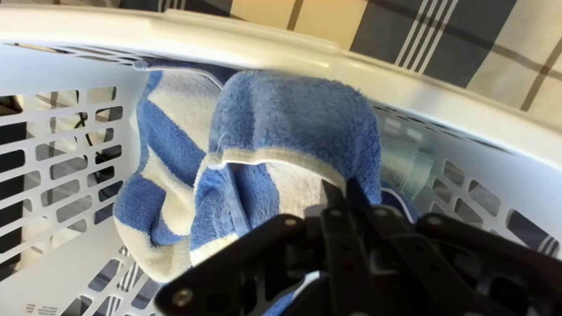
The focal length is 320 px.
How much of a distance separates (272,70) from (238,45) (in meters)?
0.026

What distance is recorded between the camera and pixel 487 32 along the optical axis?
383 mm

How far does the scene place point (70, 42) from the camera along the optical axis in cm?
22.7

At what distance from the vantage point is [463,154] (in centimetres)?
37.1

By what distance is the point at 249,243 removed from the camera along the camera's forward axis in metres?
0.107

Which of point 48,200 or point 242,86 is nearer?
point 242,86

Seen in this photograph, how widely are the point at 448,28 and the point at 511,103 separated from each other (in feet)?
0.412

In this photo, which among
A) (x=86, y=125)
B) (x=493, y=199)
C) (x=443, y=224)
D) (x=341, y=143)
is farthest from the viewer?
(x=86, y=125)

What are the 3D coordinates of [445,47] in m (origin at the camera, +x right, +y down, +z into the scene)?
(0.201, -0.134, 0.394)

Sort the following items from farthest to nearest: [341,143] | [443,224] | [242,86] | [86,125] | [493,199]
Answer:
[86,125]
[493,199]
[242,86]
[341,143]
[443,224]

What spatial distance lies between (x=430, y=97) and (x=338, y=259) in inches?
5.76

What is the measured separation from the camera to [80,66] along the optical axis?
36.1 centimetres

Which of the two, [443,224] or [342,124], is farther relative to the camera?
[342,124]

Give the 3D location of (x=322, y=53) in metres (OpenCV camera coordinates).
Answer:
(0.026, -0.064, 0.201)

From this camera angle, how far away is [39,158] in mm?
450

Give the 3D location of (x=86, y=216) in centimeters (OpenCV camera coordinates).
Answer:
(-28.3, 8.6, 47.3)

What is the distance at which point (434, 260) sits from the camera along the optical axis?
0.092m

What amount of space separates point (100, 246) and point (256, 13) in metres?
0.397

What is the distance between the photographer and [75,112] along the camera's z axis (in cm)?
41.0

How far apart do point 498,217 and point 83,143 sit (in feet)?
1.658

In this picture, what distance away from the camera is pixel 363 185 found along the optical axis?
16.8 centimetres

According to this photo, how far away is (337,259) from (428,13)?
1.272 feet

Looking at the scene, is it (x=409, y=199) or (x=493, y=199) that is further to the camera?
(x=409, y=199)
